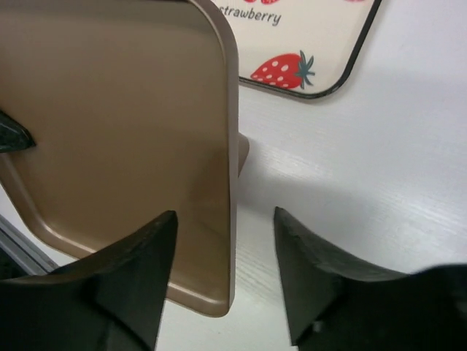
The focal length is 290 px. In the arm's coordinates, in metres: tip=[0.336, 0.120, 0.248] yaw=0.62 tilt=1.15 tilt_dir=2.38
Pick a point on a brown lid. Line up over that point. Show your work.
Brown lid: pixel (122, 88)
Spot straight below the gripper: (226, 215)
Gap right in the image ~ -0.038 m
Gap up in the image ~ 0.063 m
Image right, in the arm's axes = (cos(yaw), sin(yaw)) = (cos(0.62), sin(0.62)) = (0.814, 0.581)
Image up, in the arm's axes = (-sin(yaw), cos(yaw)) = (-0.581, 0.814)
Move = gap right * image right + gap up * image up = -0.038 * (0.814, 0.581) + 0.063 * (-0.581, 0.814) = (-0.068, 0.029) m
New position = tip + move = (0.336, 0.120) + (-0.068, 0.029) = (0.268, 0.149) m
Length of the move = sqrt((-0.068)**2 + 0.029**2) = 0.074 m
Lined up to begin with (within 0.02 m)? 0.074 >= 0.02, so no
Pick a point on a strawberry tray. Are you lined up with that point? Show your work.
Strawberry tray: pixel (300, 45)
Spot straight below the gripper: (226, 215)
Gap right in the image ~ 0.013 m
Gap up in the image ~ 0.244 m
Image right, in the arm's axes = (cos(yaw), sin(yaw)) = (cos(0.62), sin(0.62)) = (0.814, 0.581)
Image up, in the arm's axes = (-sin(yaw), cos(yaw)) = (-0.581, 0.814)
Move = gap right * image right + gap up * image up = 0.013 * (0.814, 0.581) + 0.244 * (-0.581, 0.814) = (-0.131, 0.206) m
New position = tip + move = (0.336, 0.120) + (-0.131, 0.206) = (0.205, 0.326) m
Length of the move = sqrt((-0.131)**2 + 0.206**2) = 0.244 m
Lined up (within 0.02 m)? 0.244 >= 0.02, so no
